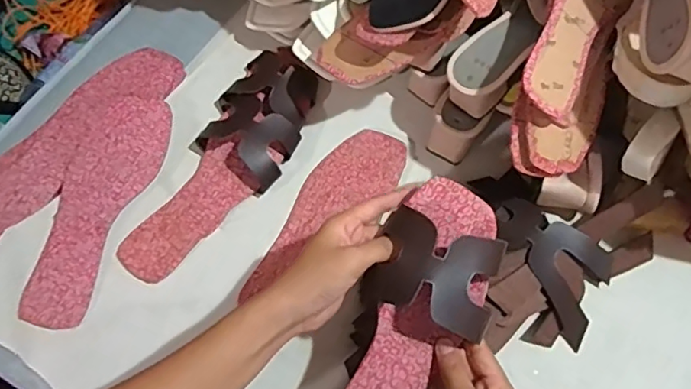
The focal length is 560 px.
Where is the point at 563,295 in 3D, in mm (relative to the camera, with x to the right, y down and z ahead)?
(220, 100, 567)

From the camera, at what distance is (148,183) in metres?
0.608

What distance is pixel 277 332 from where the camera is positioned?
16.47 inches

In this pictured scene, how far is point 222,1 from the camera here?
73.5 centimetres

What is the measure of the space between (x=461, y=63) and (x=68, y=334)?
45.9 centimetres

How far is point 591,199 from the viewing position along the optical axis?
56.3 centimetres

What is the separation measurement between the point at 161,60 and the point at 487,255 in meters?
0.439

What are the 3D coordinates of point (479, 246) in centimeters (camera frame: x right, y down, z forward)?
(9.8, 3.7, 41.0)

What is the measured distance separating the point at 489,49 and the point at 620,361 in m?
0.336

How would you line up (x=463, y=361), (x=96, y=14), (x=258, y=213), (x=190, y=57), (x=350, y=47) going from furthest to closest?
(x=96, y=14), (x=190, y=57), (x=258, y=213), (x=350, y=47), (x=463, y=361)

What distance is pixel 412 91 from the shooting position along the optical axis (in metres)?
0.667

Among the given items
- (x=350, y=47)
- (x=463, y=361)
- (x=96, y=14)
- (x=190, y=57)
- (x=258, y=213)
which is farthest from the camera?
(x=96, y=14)

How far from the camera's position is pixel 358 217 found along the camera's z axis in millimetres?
445

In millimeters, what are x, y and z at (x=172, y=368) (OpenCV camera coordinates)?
(-116, 116, 399)

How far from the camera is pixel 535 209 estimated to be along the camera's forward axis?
587mm

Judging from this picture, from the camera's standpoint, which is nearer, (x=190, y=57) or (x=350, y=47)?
(x=350, y=47)

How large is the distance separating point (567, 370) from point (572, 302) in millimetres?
66

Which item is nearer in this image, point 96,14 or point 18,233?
point 18,233

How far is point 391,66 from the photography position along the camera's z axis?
1.741 ft

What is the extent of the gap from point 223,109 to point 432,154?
243mm

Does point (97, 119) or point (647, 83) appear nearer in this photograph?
point (647, 83)

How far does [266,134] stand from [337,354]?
0.236m

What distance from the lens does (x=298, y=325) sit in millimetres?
426
